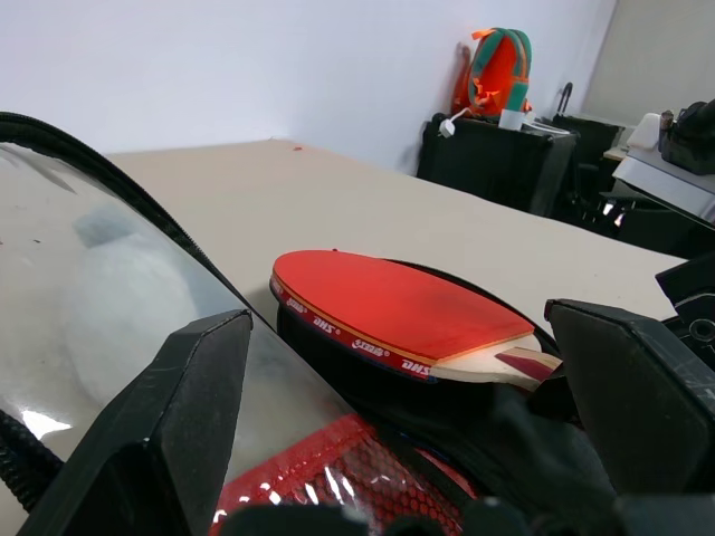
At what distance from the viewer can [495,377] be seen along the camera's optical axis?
0.577 feet

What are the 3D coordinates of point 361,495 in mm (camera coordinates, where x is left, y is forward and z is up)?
(-1, 149, -76)

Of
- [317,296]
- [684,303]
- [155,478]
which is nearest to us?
[155,478]

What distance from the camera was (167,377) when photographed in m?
0.07

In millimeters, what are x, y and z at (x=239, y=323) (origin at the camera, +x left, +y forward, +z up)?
(26, 98, -12)

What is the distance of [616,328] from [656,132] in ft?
0.34

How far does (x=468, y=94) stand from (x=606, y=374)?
1.29 m

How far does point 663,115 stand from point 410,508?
0.512 ft

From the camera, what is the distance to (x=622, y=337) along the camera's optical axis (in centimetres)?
7.5

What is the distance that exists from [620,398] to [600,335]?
0.01m

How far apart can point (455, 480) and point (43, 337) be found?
0.524ft

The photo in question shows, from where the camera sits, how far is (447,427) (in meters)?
0.20

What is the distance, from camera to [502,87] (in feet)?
3.72

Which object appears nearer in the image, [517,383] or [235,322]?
[235,322]

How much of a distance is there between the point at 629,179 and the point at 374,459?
13.9 cm

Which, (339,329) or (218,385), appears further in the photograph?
(339,329)

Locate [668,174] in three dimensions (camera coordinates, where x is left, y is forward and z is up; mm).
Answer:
(-105, 147, 33)

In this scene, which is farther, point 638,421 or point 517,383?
point 517,383

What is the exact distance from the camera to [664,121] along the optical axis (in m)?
0.14

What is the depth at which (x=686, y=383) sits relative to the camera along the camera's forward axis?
62mm

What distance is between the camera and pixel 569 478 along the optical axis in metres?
0.19

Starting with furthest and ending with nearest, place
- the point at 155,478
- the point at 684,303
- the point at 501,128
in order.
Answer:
the point at 501,128 → the point at 684,303 → the point at 155,478

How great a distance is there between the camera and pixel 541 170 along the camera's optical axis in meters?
1.05
